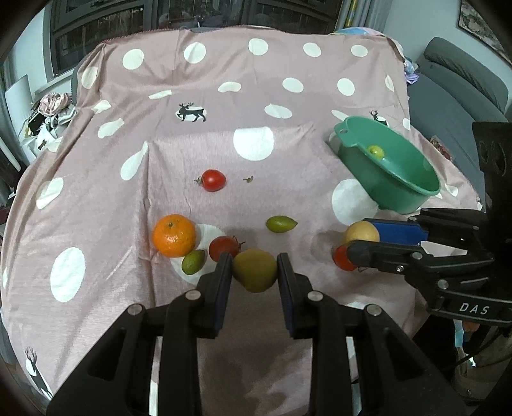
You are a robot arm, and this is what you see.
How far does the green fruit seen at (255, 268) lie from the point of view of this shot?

roughly 4.1 in

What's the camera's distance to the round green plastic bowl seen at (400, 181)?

roughly 7.7 in

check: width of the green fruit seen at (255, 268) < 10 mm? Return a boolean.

false

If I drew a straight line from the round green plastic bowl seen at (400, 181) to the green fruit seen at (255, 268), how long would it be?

roughly 8.4 in

